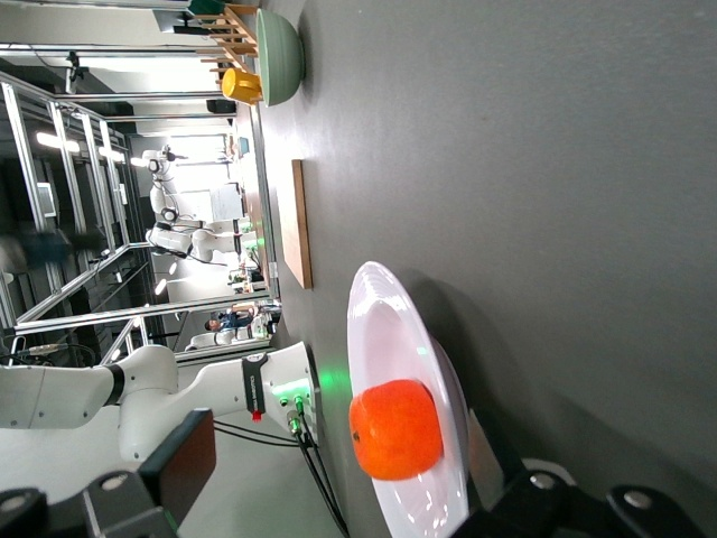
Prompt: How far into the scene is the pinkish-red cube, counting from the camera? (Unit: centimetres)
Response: Not found

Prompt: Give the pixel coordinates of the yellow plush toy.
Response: Can't see any yellow plush toy

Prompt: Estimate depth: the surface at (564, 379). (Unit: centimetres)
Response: 17.7

